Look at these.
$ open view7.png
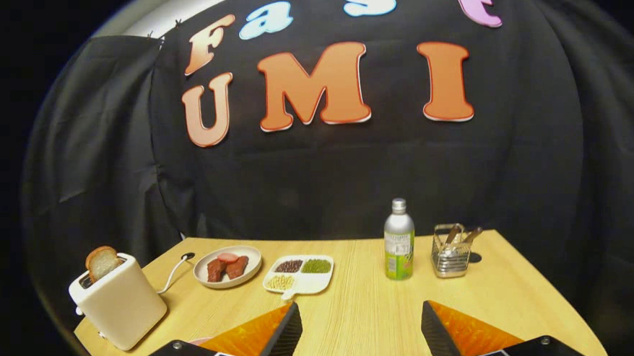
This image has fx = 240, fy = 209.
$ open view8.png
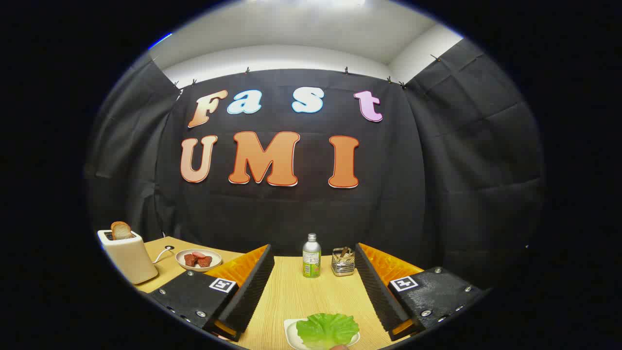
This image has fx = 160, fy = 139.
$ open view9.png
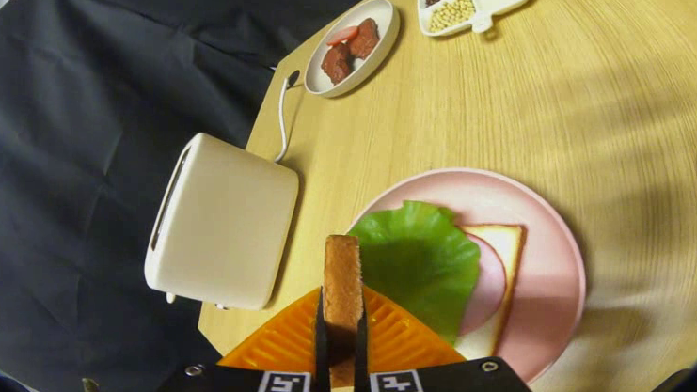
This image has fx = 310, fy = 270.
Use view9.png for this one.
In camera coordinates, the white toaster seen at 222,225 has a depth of 13.0 inches.
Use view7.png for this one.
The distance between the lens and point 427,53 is 22.6 inches.
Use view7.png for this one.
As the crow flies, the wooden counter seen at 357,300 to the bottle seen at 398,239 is 6.4 inches.
